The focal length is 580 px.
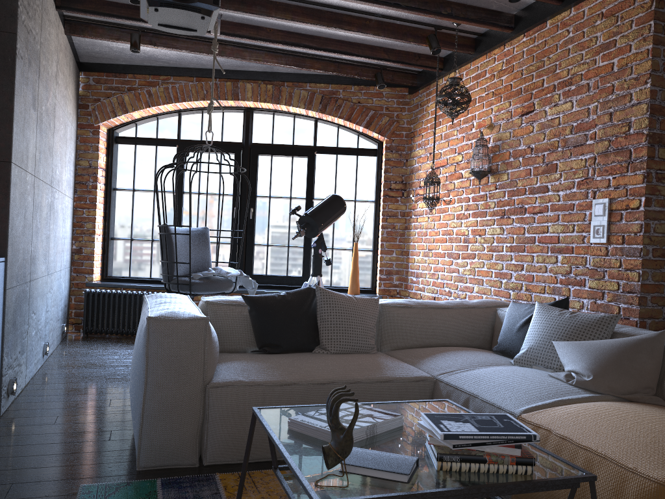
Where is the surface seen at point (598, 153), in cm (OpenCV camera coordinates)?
(157, -59, 341)

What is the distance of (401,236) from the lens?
587 centimetres

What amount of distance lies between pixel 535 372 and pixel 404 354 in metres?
0.81

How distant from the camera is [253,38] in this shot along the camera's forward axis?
15.1 feet

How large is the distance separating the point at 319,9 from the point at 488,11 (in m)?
1.21

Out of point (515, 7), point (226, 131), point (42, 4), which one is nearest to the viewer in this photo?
point (42, 4)

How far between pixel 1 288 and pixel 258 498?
1789mm

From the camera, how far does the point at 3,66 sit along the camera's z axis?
2996 mm

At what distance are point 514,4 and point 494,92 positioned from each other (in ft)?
2.14

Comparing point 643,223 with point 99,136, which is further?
point 99,136

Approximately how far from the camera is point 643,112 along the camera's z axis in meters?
3.11

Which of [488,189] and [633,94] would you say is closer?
[633,94]

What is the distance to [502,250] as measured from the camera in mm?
4263

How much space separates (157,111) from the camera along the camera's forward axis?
5.96m

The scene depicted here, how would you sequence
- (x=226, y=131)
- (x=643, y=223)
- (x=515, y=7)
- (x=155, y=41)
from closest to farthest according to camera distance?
(x=643, y=223)
(x=515, y=7)
(x=155, y=41)
(x=226, y=131)

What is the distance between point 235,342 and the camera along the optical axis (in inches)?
126

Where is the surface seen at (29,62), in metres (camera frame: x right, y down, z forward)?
(-1.76, -1.11, 3.35)

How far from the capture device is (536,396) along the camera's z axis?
2374mm

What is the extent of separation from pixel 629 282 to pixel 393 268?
290 centimetres

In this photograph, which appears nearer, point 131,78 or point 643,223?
point 643,223

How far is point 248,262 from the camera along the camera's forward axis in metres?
6.11

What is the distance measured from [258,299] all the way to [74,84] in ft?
11.6

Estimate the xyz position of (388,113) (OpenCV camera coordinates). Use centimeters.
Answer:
(57, -142, 586)
